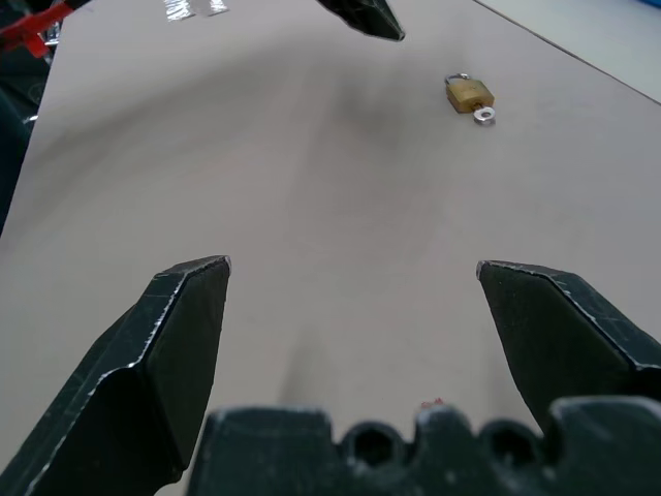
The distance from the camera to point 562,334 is 2.8 inches.
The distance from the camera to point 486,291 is 4.0 inches.
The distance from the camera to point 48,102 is 12.6 inches.
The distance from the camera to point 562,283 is 2.9 inches.
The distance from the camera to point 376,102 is 10.4 inches.
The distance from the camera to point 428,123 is 9.7 inches.
